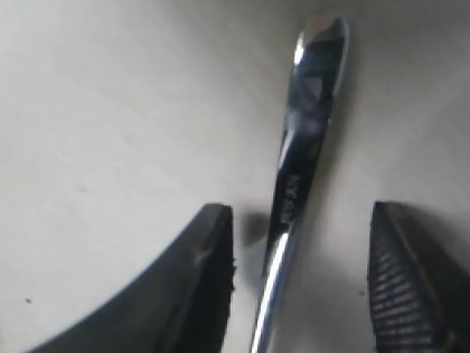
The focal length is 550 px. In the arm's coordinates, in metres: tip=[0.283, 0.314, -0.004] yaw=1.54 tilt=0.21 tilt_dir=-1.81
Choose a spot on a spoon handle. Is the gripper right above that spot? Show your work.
Spoon handle: pixel (304, 124)
Where the gripper would land: (304, 237)
Gap right in the picture ~ -0.001 m
Gap up in the picture ~ 0.026 m
Picture right, in the arm's axes = (cos(yaw), sin(yaw)) = (cos(1.54), sin(1.54)) = (0.031, 1.000)
Picture up, in the arm's axes = (-sin(yaw), cos(yaw)) = (-1.000, 0.031)
Move = gap right * picture right + gap up * picture up = -0.001 * (0.031, 1.000) + 0.026 * (-1.000, 0.031) = (-0.026, 0.000) m
Goal = tip + move = (0.283, 0.314) + (-0.026, 0.000) = (0.257, 0.314) m
Distance to move = sqrt((-0.026)**2 + 0.000**2) = 0.026 m
Lined up (within 0.02 m)? 0.026 >= 0.02, so no
